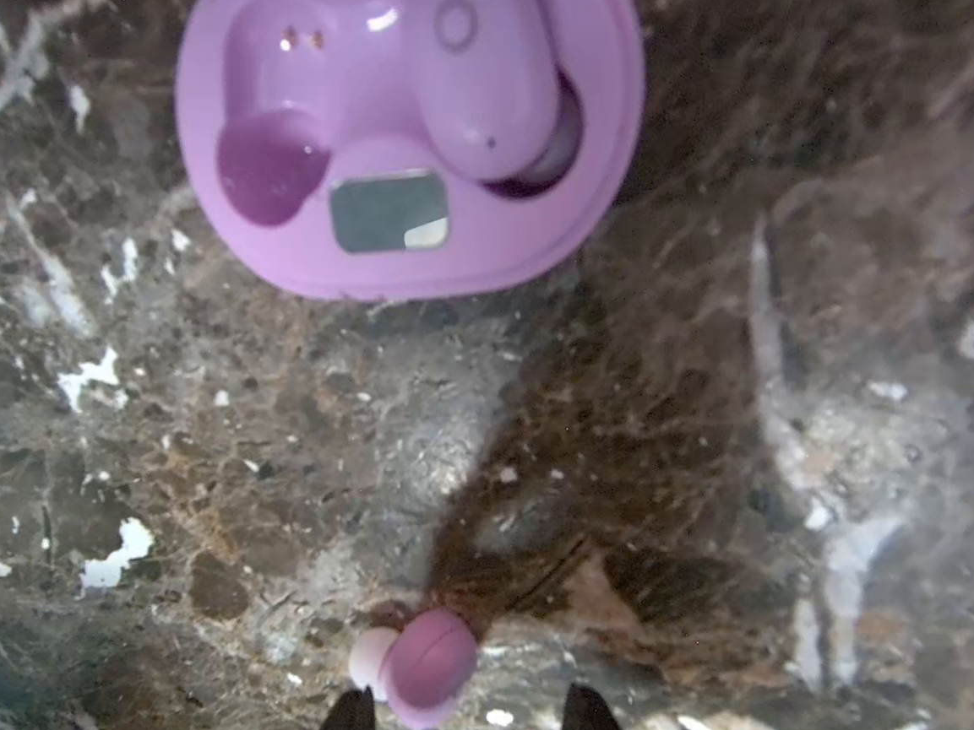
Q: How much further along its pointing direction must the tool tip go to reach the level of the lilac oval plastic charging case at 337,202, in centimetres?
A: Around 1.3 cm forward.
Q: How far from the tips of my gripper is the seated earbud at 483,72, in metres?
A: 0.089 m in a straight line.
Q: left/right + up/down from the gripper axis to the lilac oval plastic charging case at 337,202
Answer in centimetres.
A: It's 1.5 cm to the left and 7.6 cm up.
